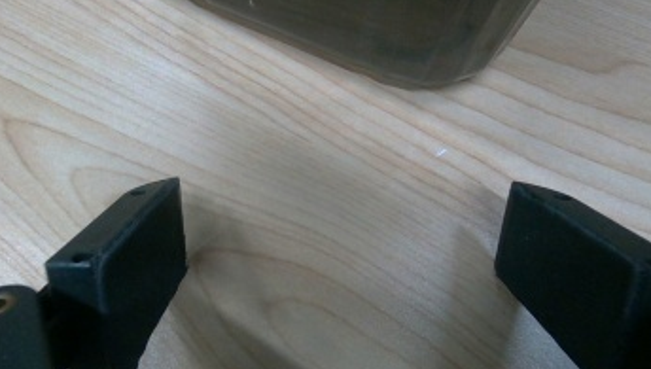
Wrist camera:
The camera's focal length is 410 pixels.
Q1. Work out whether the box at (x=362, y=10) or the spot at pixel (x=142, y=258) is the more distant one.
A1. box at (x=362, y=10)

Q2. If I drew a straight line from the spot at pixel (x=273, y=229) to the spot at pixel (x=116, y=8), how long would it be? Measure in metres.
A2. 0.103

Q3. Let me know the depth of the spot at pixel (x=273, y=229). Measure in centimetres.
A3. 10.5

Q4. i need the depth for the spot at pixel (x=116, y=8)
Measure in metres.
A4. 0.142

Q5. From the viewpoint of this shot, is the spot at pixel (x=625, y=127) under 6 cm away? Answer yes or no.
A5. No

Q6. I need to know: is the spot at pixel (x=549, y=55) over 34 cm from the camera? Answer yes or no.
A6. No

